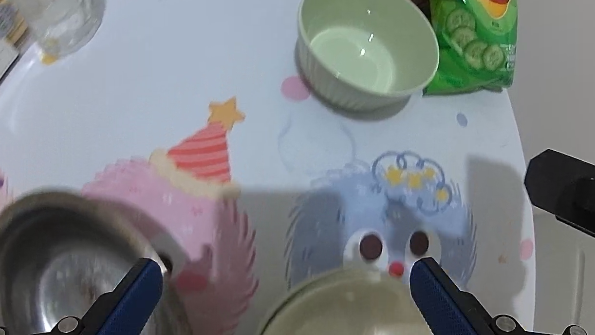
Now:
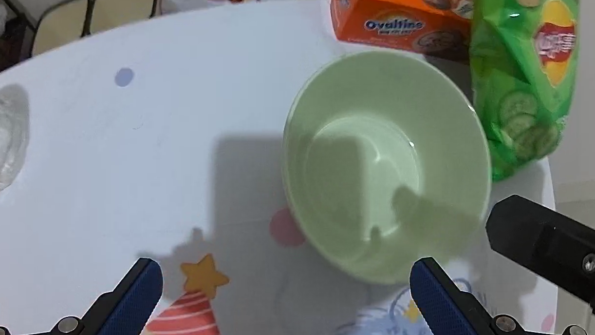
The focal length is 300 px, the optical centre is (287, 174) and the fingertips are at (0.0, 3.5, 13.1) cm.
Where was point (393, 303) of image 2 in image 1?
[375, 162]
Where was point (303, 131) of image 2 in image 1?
[307, 29]
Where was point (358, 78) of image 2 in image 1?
out of view
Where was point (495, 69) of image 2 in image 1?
[443, 1]
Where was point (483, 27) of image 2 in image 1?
out of view
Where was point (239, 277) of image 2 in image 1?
[253, 117]
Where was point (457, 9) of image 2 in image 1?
out of view
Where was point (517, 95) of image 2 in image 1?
[457, 11]
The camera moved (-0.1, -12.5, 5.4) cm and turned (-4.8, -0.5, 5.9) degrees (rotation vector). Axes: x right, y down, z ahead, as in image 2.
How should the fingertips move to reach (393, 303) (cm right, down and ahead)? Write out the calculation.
In image 1: (375, 162)
Lens distortion: too large to triangulate
Estimated depth ≈ 18.2 cm
Right of the camera ≈ 7.2 cm
Down from the camera ≈ 8.8 cm
Offset = (right, down, depth) - fingertips = (7.2, 8.8, 18.2) - (0.0, 3.5, 13.1) = (7.2, 5.3, 5.1) cm
Between the fingers? no
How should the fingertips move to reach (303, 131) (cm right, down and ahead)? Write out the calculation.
In image 1: (307, 29)
Lens distortion: too large to triangulate
Estimated depth ≈ 15.8 cm
Right of the camera = (x - centre x) × depth / focal length = (303 - 287) × 15.8 / 300 = 0.8 cm
Down from the camera = (y - centre y) × depth / focal length = (131 - 174) × 15.8 / 300 = -2.3 cm
Offset = (right, down, depth) - fingertips = (0.8, -2.3, 15.8) - (0.0, 3.5, 13.1) = (0.8, -5.8, 2.7) cm
Between the fingers? no
